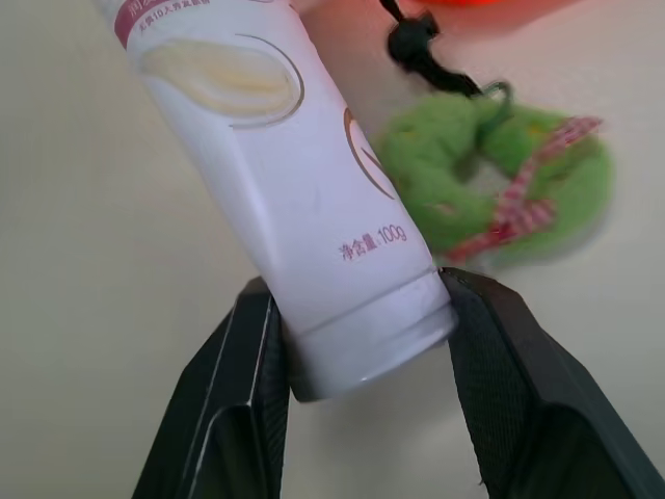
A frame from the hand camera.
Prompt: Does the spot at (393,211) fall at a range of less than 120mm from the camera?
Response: Yep

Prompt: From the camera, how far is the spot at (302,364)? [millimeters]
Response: 79

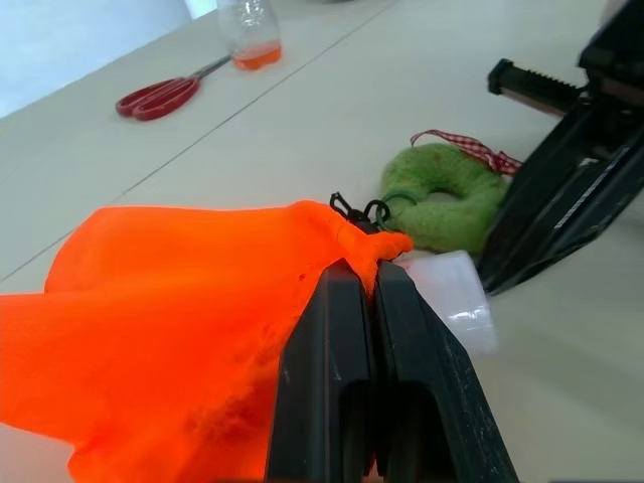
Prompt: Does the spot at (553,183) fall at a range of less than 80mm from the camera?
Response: Nope

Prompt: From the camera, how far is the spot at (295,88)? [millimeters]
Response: 378

